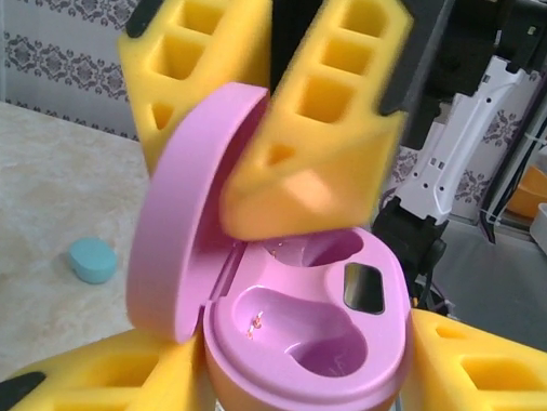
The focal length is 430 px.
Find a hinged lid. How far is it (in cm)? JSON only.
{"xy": [182, 249], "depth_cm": 6.2}
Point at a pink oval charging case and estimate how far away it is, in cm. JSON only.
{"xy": [303, 316], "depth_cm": 8.4}
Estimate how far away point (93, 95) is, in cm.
83.1
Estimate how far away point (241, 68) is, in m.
0.106
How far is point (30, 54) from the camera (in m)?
0.804
